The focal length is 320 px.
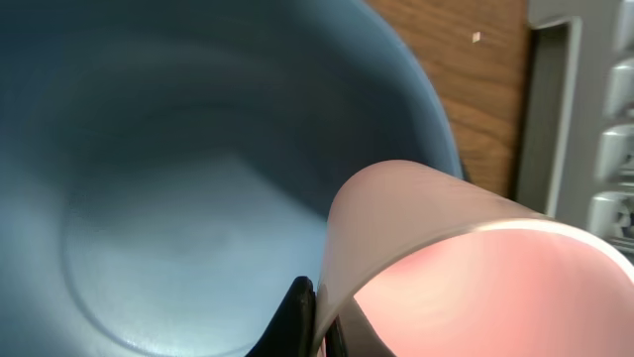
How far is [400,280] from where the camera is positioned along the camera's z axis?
0.13 m

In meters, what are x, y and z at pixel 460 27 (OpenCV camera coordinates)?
(0.093, -0.100, 0.212)

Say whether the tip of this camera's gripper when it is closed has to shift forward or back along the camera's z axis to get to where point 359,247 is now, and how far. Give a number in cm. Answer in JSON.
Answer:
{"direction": "back", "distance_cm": 1.9}

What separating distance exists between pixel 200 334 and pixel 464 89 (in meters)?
0.21

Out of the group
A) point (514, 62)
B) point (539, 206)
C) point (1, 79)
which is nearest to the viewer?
point (1, 79)

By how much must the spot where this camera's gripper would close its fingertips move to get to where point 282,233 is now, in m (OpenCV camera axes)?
(-0.017, -0.007, 0.062)

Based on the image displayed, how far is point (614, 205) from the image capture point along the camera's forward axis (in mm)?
189

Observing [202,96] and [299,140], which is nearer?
[202,96]

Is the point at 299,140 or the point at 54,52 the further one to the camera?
the point at 299,140

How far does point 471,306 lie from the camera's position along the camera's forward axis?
0.372 ft

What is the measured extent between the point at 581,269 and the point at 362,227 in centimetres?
5.9

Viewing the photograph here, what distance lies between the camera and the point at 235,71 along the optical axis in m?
0.14

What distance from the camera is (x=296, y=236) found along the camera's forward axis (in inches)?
6.32

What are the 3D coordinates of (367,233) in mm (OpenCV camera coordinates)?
(12, 13, 79)

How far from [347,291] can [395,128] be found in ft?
0.38

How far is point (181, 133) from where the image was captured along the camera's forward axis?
0.439ft

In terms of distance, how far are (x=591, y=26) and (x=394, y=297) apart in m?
0.22

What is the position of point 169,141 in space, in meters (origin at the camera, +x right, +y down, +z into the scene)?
(-0.061, -0.016, 0.132)

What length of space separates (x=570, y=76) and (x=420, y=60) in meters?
0.11

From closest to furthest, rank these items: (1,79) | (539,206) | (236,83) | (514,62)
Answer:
(1,79), (236,83), (539,206), (514,62)

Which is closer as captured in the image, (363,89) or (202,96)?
(202,96)

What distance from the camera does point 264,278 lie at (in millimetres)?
155

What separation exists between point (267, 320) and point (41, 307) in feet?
0.29

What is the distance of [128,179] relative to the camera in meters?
0.13

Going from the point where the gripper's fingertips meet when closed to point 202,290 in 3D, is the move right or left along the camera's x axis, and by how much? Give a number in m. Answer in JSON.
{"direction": "left", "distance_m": 0.051}

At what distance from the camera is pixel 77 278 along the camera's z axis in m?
0.12

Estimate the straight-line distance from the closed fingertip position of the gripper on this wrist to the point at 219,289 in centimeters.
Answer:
6.9
